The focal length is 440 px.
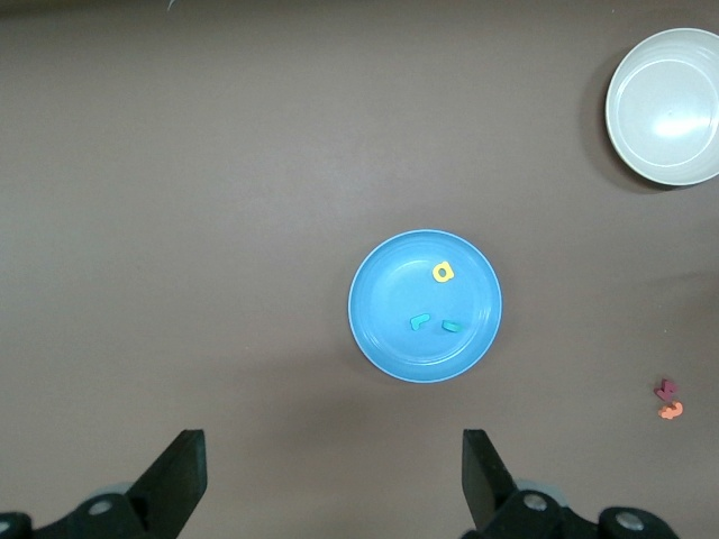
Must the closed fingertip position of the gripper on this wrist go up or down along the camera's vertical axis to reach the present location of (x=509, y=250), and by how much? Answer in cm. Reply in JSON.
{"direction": "up", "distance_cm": 9.4}

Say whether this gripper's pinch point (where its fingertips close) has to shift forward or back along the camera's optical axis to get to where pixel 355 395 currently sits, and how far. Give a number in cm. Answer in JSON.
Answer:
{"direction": "forward", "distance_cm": 41.9}

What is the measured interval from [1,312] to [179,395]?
0.25 meters

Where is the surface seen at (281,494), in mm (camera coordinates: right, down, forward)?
(-111, 299, 588)

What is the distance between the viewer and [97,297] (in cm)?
56.6

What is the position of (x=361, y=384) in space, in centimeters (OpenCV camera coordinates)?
(-0.2, 14.8, 58.3)

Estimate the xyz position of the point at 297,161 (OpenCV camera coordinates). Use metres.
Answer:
(-0.085, -0.147, 0.565)

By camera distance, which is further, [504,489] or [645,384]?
[645,384]

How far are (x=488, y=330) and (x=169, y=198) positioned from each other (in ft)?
1.47

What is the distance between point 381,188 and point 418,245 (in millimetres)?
89

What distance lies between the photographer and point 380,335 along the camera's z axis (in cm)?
56.9

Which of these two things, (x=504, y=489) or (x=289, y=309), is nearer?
(x=504, y=489)

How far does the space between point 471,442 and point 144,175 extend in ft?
1.83

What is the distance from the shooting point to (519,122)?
0.57 metres

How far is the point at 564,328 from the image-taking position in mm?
590

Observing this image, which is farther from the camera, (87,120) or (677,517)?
(677,517)

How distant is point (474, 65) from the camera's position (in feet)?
1.85

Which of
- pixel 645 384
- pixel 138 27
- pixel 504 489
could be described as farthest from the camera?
pixel 645 384

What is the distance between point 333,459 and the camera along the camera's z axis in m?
0.59

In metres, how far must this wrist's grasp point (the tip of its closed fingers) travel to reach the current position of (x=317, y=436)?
0.45

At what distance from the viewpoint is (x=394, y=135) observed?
56.7 centimetres

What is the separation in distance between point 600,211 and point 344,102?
1.221 feet

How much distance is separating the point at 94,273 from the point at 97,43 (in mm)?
293

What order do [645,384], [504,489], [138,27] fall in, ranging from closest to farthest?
[504,489] → [138,27] → [645,384]

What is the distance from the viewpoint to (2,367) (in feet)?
1.86

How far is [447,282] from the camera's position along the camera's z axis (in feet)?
1.88

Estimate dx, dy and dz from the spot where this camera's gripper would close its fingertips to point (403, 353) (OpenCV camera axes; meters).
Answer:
(0.064, 0.041, 0.408)
